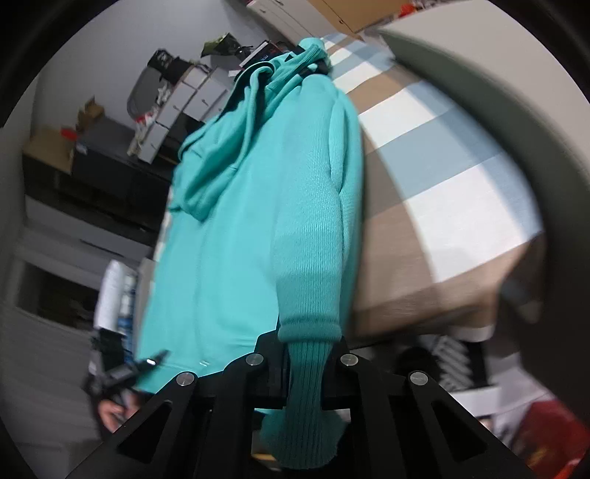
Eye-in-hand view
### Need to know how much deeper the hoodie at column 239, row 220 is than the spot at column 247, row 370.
16.5 centimetres.

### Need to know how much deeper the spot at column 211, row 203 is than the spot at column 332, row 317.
20.5 centimetres.

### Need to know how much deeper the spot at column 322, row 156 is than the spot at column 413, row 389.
7.4 centimetres.

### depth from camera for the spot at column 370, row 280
13.7 centimetres.

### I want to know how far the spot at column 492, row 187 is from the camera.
9.7 centimetres.

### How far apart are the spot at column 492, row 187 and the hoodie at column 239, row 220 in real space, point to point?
23.2 centimetres.

